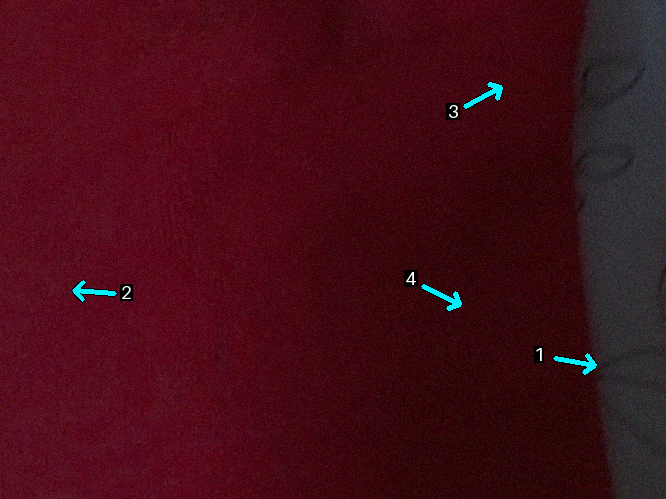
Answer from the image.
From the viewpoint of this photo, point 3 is 9.0 cm away.
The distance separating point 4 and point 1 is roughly 1.6 cm.
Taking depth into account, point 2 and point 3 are 5.7 cm apart.
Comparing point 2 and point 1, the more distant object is point 2.
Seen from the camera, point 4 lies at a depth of 9.5 cm.
